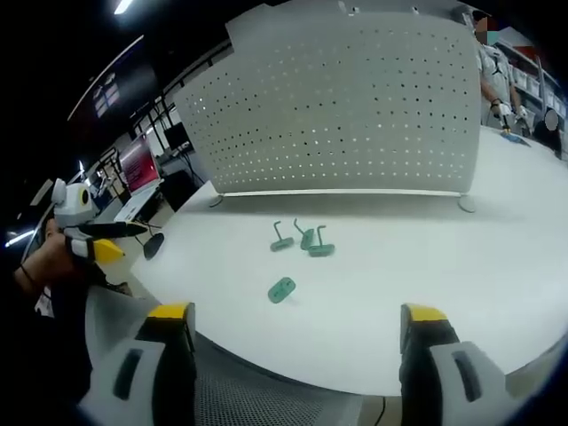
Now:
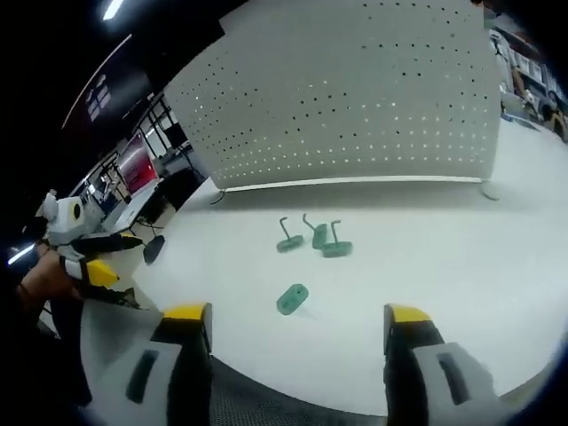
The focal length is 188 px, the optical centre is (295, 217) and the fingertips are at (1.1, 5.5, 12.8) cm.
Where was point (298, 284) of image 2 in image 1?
[287, 277]
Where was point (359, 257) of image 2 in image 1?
[343, 258]
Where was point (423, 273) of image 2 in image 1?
[398, 273]
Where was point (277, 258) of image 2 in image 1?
[268, 256]
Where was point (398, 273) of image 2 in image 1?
[375, 272]
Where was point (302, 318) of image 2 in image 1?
[289, 306]
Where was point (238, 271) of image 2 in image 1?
[233, 266]
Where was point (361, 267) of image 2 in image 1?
[344, 266]
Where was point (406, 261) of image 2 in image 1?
[382, 262]
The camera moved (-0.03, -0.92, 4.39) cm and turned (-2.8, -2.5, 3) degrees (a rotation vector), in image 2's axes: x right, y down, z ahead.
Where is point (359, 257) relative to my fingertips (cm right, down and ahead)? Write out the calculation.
Same point in image 1: (343, 258)
Lens distortion: too large to triangulate
Estimated depth ≈ 24.2 cm
Right of the camera ≈ 8.8 cm
Down from the camera ≈ 5.4 cm
Offset = (right, down, depth) − fingertips = (8.8, 5.4, 24.2) − (1.1, 5.5, 12.8) = (7.7, -0.1, 11.4) cm
Is that point where the fingertips would close? no
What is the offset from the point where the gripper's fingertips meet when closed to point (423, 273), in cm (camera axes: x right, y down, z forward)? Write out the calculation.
Same point in image 1: (398, 273)
Lens distortion: too large to triangulate
Estimated depth ≈ 18.7 cm
Right of the camera ≈ 16.0 cm
Down from the camera ≈ 7.0 cm
Offset = (right, down, depth) − fingertips = (16.0, 7.0, 18.7) − (1.1, 5.5, 12.8) = (14.9, 1.5, 5.9) cm
Is that point where the fingertips would close? no
